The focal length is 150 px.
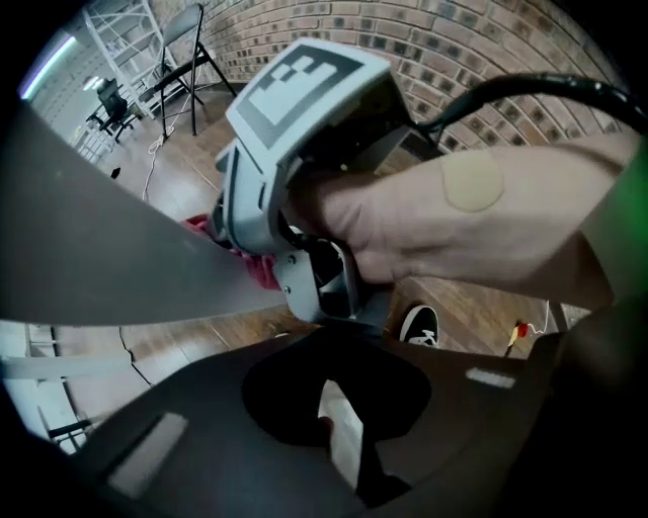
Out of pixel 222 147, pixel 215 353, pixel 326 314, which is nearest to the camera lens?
pixel 326 314

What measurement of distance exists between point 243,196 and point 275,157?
0.030m

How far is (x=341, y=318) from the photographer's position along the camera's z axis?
107mm

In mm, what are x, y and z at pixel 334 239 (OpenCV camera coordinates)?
(5, -10, 102)

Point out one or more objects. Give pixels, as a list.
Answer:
- leg [110, 253]
- cloth [255, 268]

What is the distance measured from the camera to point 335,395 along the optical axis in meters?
0.346

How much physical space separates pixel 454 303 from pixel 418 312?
0.171 metres

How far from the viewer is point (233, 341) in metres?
0.379

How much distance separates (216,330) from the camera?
0.384 m

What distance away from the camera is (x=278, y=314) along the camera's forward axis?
0.404 meters

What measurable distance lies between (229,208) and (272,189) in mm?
35

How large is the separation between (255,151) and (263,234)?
0.146ft

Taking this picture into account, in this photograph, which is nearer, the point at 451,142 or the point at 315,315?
the point at 315,315

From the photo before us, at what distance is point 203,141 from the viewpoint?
592 millimetres

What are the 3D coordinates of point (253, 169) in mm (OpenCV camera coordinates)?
(-40, -46, 72)

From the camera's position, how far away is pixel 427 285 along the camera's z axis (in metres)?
0.426

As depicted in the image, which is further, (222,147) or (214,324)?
(222,147)

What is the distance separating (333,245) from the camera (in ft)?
0.329
